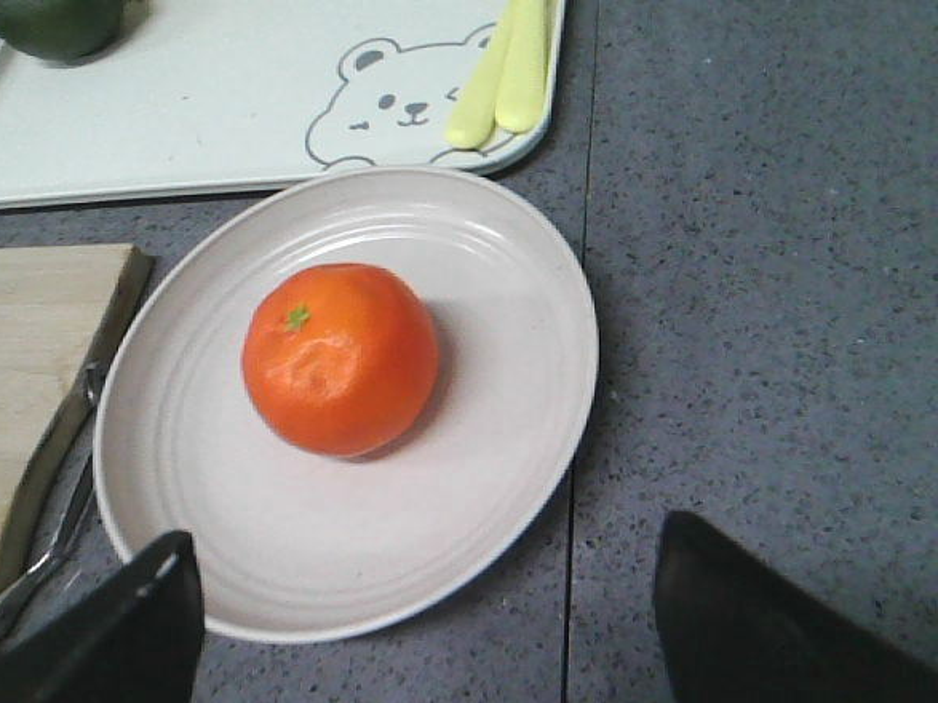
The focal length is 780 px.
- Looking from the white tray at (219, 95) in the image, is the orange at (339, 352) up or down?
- down
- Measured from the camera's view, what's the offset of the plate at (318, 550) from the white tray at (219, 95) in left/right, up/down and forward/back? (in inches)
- right 3.1 in, then down 8.5 in, then back 6.3 in
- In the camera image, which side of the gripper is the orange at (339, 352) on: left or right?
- left
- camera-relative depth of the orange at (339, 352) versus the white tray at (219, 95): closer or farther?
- closer
